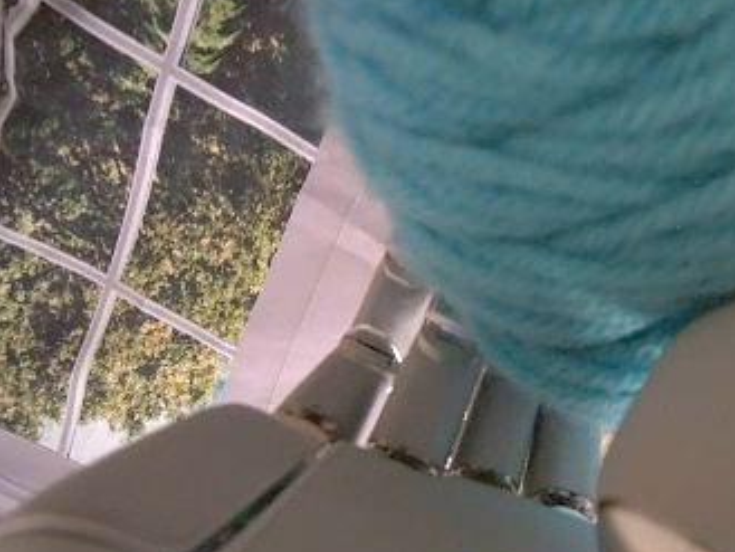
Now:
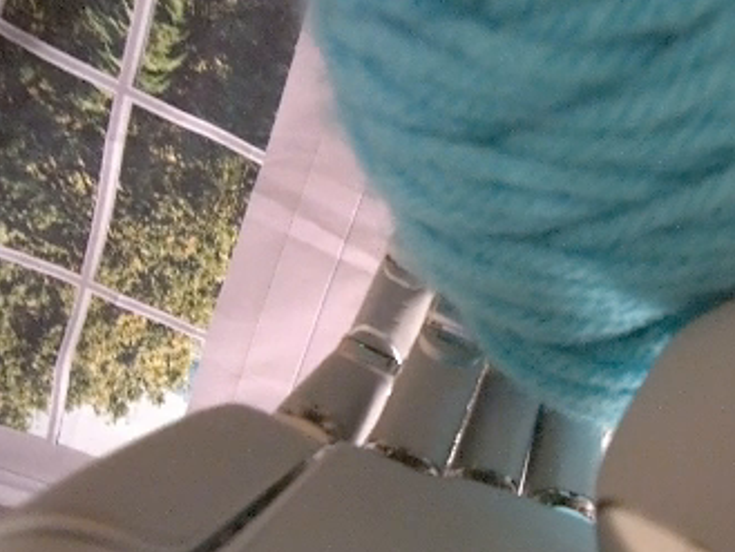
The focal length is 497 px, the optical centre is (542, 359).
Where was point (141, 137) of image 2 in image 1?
[183, 124]
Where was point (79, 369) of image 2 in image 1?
[96, 379]
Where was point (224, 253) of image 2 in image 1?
[263, 261]
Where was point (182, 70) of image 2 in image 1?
[233, 49]
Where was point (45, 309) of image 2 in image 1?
[67, 309]
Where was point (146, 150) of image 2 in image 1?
[187, 139]
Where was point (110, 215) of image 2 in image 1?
[143, 209]
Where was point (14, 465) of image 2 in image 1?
[21, 477]
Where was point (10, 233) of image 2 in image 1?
[36, 223]
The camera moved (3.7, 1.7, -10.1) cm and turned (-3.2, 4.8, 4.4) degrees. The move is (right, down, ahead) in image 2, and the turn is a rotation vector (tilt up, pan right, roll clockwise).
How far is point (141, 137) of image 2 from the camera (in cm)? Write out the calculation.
Match in image 1: (183, 124)
Lens distortion: small, but non-square pixels can throw off triangulation
Estimated depth ≈ 50.4 cm
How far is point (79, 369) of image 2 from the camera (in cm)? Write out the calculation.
Match in image 1: (96, 379)
Lens distortion: small
With the camera's turn undone = (96, 379) rotated by (3.2, -4.8, -4.4) degrees = (18, 390)
Shift in x = 18 - 79 = -61 px
Pixels from centre = 18 - 542 = -524 px
Depth = (focal length · move right - pixels from centre · move ahead) / shift = (497 · 3.7 - (-524) · (-10.1)) / (-61) = (1838.9 - 5292.4) / (-61) = -3453.5 / (-61) = 56.6 cm
